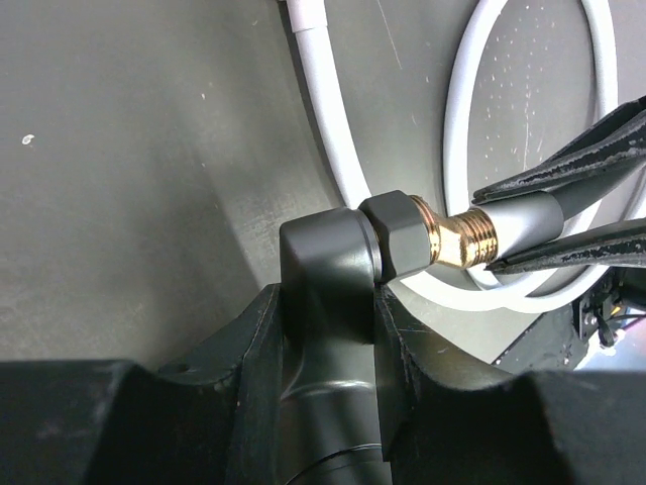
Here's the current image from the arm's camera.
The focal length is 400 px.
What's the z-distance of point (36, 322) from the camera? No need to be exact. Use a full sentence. Point (36, 322) is at a depth of 15 centimetres.
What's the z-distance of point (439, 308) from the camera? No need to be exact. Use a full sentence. Point (439, 308) is at a depth of 29 centimetres.
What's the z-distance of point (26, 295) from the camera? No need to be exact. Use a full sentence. Point (26, 295) is at a depth of 14 centimetres.
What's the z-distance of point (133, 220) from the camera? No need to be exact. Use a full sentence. Point (133, 220) is at a depth of 16 centimetres.
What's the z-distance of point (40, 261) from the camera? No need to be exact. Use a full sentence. Point (40, 261) is at a depth of 14 centimetres.
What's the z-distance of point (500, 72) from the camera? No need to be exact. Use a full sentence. Point (500, 72) is at a depth of 27 centimetres.
